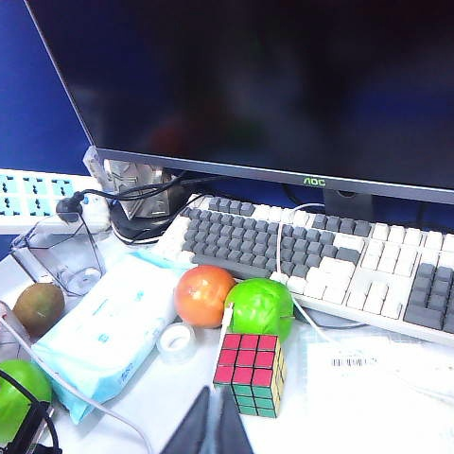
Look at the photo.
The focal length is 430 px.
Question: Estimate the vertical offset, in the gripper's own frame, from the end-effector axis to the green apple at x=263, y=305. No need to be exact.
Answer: Down by 23 centimetres.

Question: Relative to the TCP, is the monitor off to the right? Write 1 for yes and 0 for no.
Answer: 1

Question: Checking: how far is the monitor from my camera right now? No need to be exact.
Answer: Around 34 centimetres.

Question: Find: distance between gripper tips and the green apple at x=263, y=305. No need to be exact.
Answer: Around 37 centimetres.

